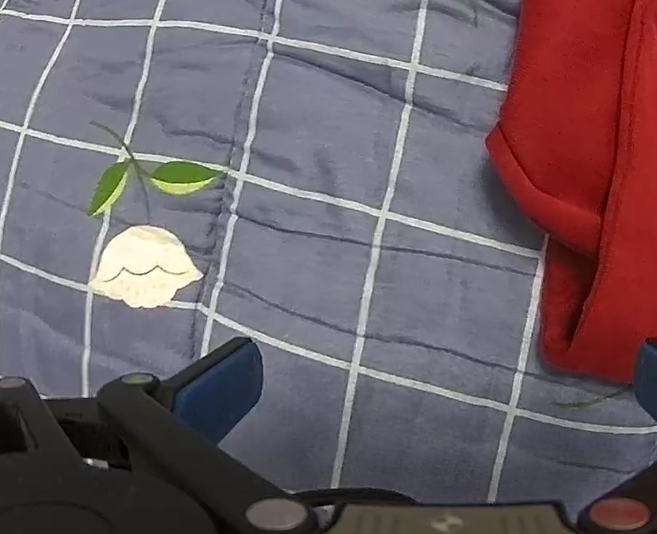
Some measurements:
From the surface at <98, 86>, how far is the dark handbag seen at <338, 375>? This photo doesn't show any dark handbag.
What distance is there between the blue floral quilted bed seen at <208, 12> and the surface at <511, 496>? Around 273 millimetres
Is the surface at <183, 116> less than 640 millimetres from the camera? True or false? True
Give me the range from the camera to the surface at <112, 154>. Around 284 millimetres
